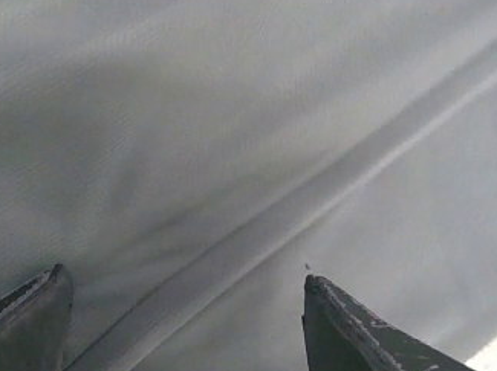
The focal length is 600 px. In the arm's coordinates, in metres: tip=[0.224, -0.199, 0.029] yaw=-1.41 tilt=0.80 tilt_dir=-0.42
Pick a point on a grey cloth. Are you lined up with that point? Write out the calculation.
Grey cloth: at (237, 72)
Where the gripper would land if lowered straight down: (147, 260)
Gap right in the image ≈ 0.027 m
Gap up in the image ≈ 0.052 m
Image right, in the arm's axes = (cos(yaw), sin(yaw)) = (cos(-1.41), sin(-1.41)) = (0.160, -0.987)
Image up, in the arm's axes = (-sin(yaw), cos(yaw)) = (0.987, 0.160)
Move = gap right × image right + gap up × image up = 0.027 × (0.160, -0.987) + 0.052 × (0.987, 0.160) = (0.056, -0.018) m
New position = tip + move = (0.224, -0.199) + (0.056, -0.018) = (0.280, -0.217) m
Distance to move = √(0.056² + (-0.018)²) = 0.059 m
Lined up (within 0.02 m)? 0.059 ≥ 0.02, so no
